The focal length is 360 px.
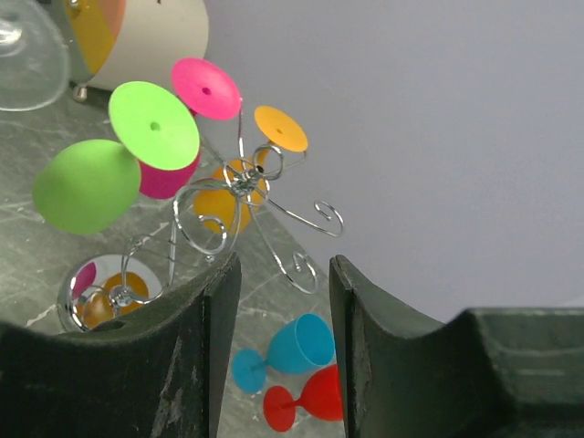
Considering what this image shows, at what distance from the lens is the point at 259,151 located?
42.1 centimetres

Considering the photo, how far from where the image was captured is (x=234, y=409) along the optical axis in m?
0.566

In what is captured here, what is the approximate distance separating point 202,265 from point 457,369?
0.662 m

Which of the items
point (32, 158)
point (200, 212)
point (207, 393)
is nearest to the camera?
point (207, 393)

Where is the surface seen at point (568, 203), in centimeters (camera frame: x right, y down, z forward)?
(49.6, -2.5, 65.2)

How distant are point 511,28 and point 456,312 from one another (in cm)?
59.5

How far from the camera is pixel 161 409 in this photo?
0.068 m

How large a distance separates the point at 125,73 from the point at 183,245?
0.316 meters

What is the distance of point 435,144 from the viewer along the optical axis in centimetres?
69.8

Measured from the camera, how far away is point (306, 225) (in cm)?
89.8

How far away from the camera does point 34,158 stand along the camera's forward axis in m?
0.544

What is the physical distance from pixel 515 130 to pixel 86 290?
73.9cm

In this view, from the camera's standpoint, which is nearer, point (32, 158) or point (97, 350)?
point (97, 350)

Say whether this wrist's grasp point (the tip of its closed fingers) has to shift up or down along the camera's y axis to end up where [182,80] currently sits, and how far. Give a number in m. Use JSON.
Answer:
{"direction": "up", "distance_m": 0.147}

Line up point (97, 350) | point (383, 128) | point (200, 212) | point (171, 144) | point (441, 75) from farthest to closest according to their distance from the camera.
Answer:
1. point (383, 128)
2. point (441, 75)
3. point (200, 212)
4. point (171, 144)
5. point (97, 350)

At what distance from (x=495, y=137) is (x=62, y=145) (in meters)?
0.757

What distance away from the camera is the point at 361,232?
846 millimetres

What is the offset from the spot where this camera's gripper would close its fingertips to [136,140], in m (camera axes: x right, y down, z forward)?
(-0.117, -0.072, 0.113)

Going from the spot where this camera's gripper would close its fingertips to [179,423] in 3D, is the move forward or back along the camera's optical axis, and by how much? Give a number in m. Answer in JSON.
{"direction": "back", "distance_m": 0.070}

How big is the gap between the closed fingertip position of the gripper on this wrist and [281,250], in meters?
0.715

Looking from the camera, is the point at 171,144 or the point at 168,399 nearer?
the point at 168,399

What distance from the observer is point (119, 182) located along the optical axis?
0.318m

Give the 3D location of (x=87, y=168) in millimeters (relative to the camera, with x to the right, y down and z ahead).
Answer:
(-186, -42, 312)

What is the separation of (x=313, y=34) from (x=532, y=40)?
37.5cm

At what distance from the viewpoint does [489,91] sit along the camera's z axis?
62.5cm

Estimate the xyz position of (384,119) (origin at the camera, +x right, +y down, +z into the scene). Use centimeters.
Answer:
(17.1, -19.2, 71.4)

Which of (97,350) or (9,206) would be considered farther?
(9,206)
